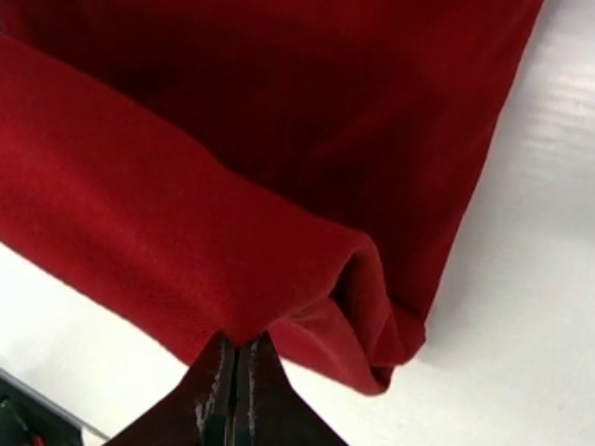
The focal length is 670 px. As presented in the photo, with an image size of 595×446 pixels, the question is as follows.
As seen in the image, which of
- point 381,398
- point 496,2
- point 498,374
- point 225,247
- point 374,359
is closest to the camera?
point 225,247

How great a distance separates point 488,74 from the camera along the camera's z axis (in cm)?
21.0

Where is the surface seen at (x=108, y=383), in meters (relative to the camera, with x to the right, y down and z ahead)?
(-0.144, 0.122, 0.493)

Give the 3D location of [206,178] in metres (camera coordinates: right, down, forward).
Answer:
(-0.023, -0.011, 0.170)

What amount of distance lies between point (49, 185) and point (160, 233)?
0.127 ft

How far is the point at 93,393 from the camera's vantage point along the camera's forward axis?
52.1cm

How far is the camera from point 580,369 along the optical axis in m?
0.251

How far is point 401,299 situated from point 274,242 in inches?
4.80

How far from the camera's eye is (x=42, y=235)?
180mm

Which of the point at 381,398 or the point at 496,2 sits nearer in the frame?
the point at 496,2

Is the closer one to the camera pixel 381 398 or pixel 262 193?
pixel 262 193

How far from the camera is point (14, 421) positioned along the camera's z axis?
60.7 centimetres

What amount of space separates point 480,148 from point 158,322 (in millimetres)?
124

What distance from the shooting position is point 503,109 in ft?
0.726

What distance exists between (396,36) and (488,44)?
0.100ft

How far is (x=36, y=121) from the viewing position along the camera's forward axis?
0.583ft

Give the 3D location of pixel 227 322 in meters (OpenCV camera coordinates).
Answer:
(-0.015, 0.021, 0.140)

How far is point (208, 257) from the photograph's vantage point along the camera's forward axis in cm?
15.0

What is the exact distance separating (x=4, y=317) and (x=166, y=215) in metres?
0.454

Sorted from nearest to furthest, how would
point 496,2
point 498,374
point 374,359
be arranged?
1. point 496,2
2. point 374,359
3. point 498,374

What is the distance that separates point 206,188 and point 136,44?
0.142 m

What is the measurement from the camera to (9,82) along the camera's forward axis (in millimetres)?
187

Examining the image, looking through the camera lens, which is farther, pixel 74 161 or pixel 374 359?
pixel 374 359
